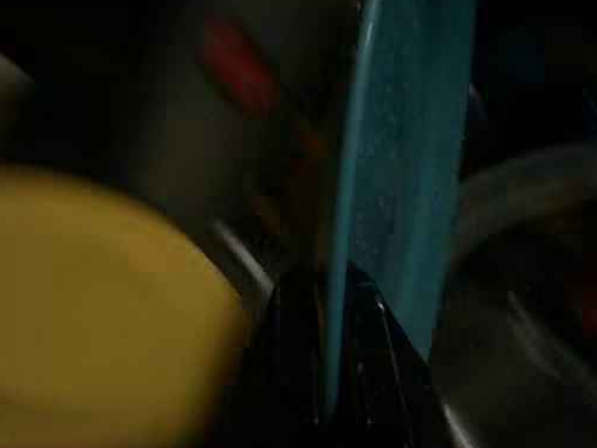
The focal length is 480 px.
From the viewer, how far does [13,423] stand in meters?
0.200

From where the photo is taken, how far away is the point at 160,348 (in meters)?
0.296

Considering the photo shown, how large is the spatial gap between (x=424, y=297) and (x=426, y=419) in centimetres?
16.3

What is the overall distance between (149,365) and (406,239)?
16.9 cm

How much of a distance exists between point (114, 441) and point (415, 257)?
0.545ft

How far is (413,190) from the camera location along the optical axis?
0.735ft

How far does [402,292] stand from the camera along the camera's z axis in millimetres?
215

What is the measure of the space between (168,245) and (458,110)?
22.3cm

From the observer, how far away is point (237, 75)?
1.152 feet

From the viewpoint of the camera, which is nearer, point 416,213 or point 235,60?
point 416,213

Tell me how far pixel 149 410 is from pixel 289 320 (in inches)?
8.09

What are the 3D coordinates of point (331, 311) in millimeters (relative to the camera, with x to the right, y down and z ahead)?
(5, 14, 77)

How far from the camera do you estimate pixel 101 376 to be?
0.836ft

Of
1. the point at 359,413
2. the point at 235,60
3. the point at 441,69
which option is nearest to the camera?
the point at 359,413

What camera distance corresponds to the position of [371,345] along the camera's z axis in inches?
2.95

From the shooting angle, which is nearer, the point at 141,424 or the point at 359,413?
the point at 359,413

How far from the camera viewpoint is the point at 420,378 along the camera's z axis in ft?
0.238

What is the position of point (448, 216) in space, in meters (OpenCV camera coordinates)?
(0.073, -0.004, 0.234)

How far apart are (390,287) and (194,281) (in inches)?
7.03

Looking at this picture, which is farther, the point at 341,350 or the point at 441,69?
the point at 441,69

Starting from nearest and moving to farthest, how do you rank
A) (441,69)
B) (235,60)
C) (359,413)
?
(359,413) < (441,69) < (235,60)

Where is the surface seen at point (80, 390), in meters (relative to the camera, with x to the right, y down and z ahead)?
(-0.108, 0.083, 0.235)

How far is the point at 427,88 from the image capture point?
0.693ft
